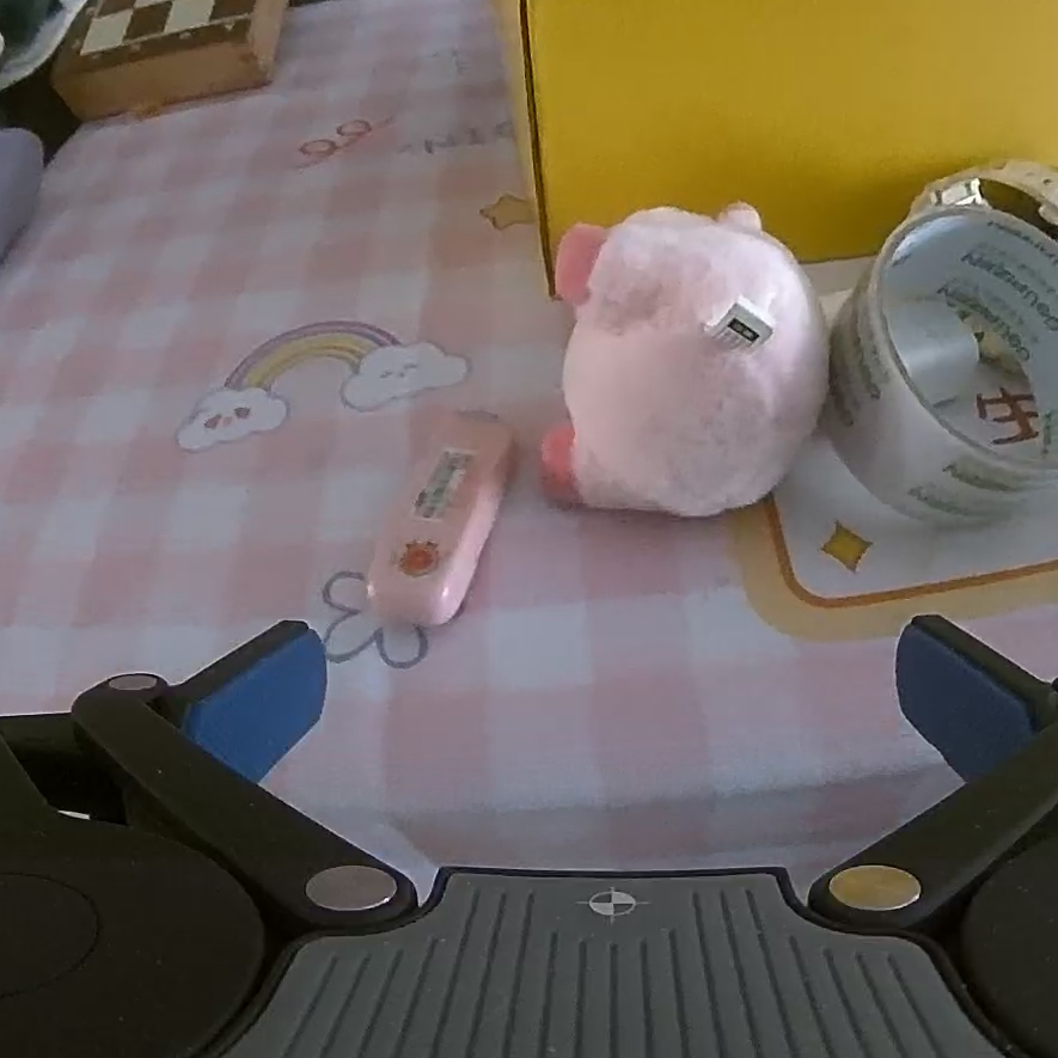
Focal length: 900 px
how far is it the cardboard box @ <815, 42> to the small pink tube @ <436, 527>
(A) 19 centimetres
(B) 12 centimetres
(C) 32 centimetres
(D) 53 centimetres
(A)

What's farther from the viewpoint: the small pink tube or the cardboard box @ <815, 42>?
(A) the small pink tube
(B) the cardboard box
(B)

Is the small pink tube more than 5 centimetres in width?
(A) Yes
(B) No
(B)

